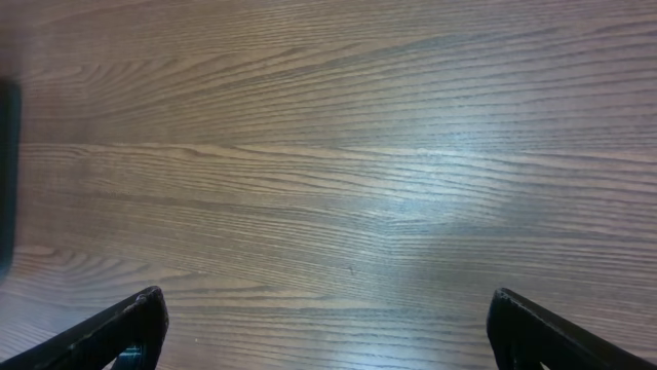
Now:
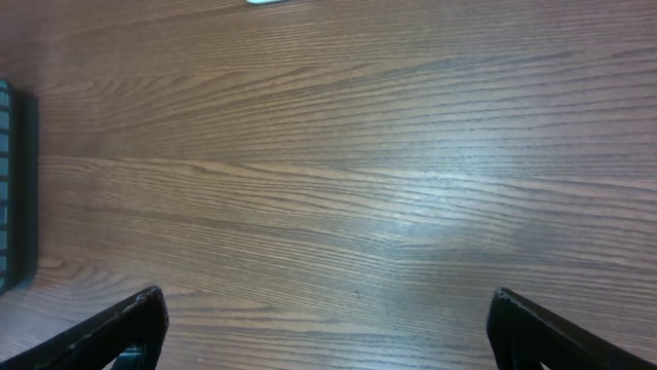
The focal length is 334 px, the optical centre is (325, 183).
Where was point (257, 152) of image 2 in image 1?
[249, 134]
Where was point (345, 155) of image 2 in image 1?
[337, 135]
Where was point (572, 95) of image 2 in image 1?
[557, 70]
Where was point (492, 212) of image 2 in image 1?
[480, 186]
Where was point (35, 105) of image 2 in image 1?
[21, 92]
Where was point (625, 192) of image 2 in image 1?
[608, 164]
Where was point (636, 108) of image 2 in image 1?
[619, 82]
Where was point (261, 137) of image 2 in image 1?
[253, 118]
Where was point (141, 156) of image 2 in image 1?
[132, 141]
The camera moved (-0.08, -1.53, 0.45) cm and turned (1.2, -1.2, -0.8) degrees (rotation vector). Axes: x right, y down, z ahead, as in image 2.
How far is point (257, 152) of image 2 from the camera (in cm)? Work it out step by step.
In image 1: (249, 134)
Lens distortion: small
Without the rotation = (249, 134) rotated by (-1.2, 1.2, 0.8) degrees = (257, 140)
Parallax in y = 140 - 152 = -12 px
Pixels from centre = 140 - 183 = -43 px
Depth = (focal length * move down - pixels from centre * move ahead) / parallax = (334 * (-1.53) - (-43) * 0.45) / (-12) = (-511.02 - (-19.35)) / (-12) = -491.67 / (-12) = 41.0 cm
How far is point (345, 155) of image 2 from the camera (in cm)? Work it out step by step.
In image 1: (337, 135)
Lens distortion: small
Without the rotation = (337, 135) rotated by (-1.2, 1.2, 0.8) degrees = (345, 142)
Parallax in y = 142 - 155 = -13 px
Pixels from centre = 142 - 183 = -41 px
Depth = (focal length * move down - pixels from centre * move ahead) / parallax = (334 * (-1.53) - (-41) * 0.45) / (-13) = (-511.02 - (-18.45)) / (-13) = -492.57 / (-13) = 37.9 cm
